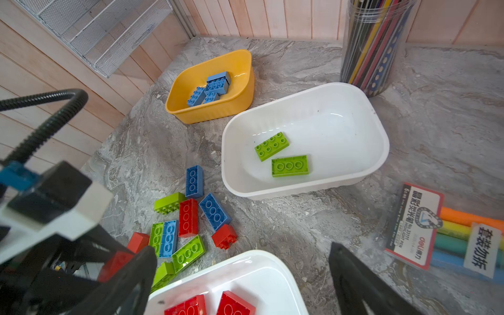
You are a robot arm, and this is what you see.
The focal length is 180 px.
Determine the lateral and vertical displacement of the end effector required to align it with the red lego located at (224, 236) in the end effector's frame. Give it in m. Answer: left by 0.023 m, then down by 0.157 m
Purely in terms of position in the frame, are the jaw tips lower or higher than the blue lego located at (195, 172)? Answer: lower
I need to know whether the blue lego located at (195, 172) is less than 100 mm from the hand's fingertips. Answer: no
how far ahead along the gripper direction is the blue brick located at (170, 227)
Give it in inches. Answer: 8.0 in
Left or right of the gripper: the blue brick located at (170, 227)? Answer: left
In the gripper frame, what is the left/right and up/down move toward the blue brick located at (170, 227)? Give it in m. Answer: left by 0.141 m, then down by 0.205 m
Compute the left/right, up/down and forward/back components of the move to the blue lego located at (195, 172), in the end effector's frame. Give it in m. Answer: left by 0.096 m, then down by 0.121 m, then forward by 0.271 m
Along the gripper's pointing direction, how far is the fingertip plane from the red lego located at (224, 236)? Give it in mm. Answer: 140 mm
